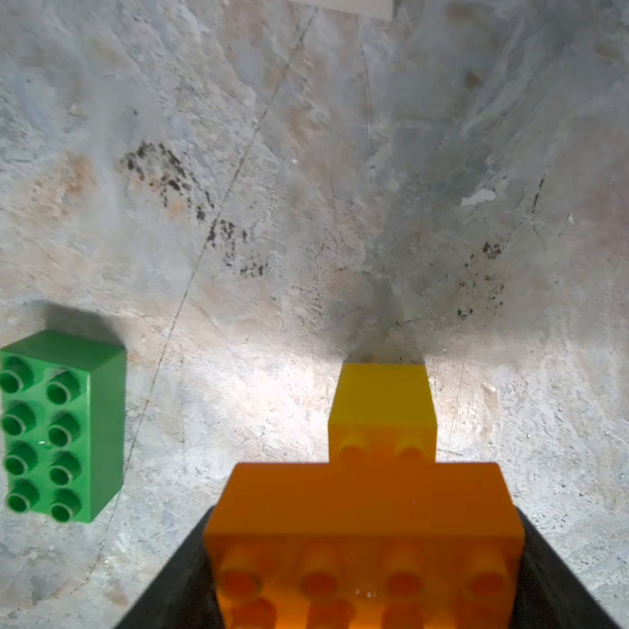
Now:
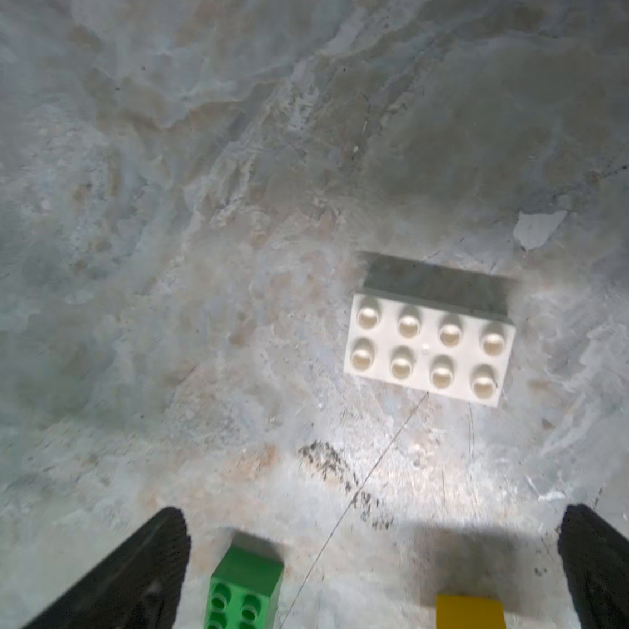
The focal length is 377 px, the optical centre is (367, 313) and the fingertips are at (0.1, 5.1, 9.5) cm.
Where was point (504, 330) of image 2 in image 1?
out of view
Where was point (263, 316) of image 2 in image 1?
out of view
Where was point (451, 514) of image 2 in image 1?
[347, 242]
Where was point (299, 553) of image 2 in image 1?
[144, 328]
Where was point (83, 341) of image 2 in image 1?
out of view
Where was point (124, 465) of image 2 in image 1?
out of view
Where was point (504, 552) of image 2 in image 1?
[418, 291]
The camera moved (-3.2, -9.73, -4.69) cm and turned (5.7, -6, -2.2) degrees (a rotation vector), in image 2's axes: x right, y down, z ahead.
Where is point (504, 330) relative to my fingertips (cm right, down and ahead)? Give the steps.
In image 1: out of view, so can't triangulate
Depth ≈ 13.8 cm
Right of the camera = (x − centre x) × depth / focal length = (504 − 367) × 13.8 / 377 = 5.0 cm
Down from the camera = (y − centre y) × depth / focal length = (330 − 313) × 13.8 / 377 = 0.6 cm
Offset = (right, down, depth) − fingertips = (5.0, 0.6, 13.8) − (0.1, 5.1, 9.5) = (4.9, -4.5, 4.3) cm
Between the fingers? no
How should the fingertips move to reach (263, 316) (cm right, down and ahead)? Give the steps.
In image 1: out of view, so can't triangulate
Depth ≈ 16.9 cm
Right of the camera = (x − centre x) × depth / focal length = (263 − 367) × 16.9 / 377 = -4.7 cm
Down from the camera = (y − centre y) × depth / focal length = (316 − 313) × 16.9 / 377 = 0.1 cm
Offset = (right, down, depth) − fingertips = (-4.7, 0.1, 16.9) − (0.1, 5.1, 9.5) = (-4.8, -5.0, 7.4) cm
Between the fingers? no
